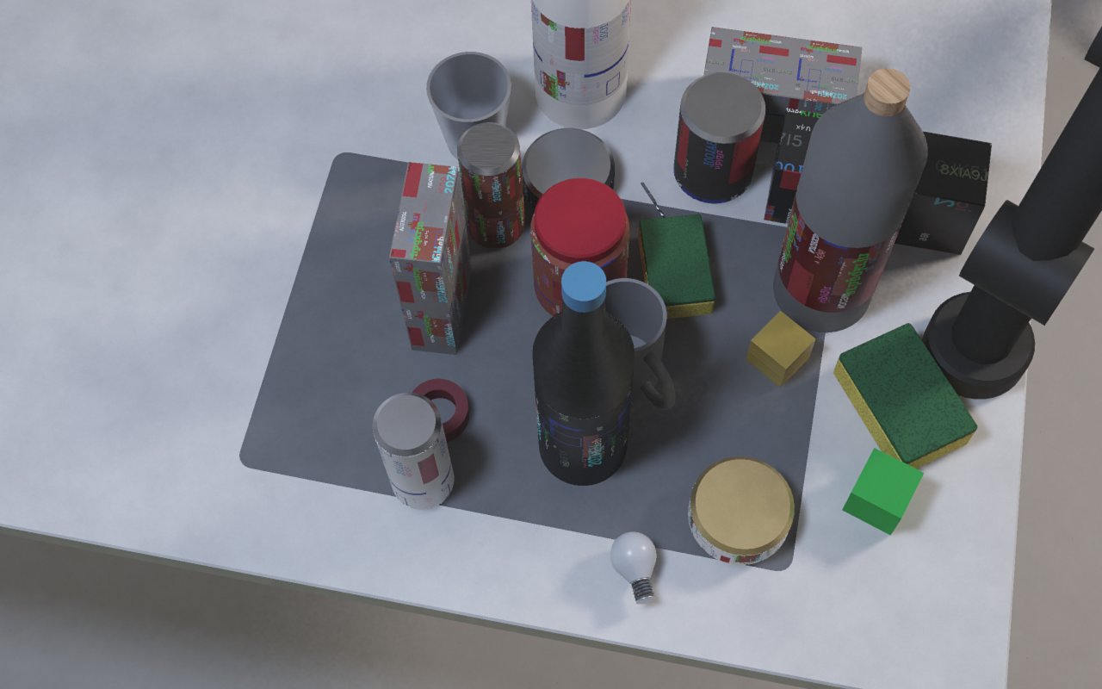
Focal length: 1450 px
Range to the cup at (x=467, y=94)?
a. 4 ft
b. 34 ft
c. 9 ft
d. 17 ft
a
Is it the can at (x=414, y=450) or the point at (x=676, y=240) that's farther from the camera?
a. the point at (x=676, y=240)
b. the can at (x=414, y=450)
a
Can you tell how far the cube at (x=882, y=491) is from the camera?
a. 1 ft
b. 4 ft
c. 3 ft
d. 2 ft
b
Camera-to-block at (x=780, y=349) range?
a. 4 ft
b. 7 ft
a
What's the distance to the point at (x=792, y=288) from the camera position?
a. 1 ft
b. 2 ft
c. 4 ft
c
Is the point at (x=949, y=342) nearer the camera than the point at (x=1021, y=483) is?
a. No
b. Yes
b
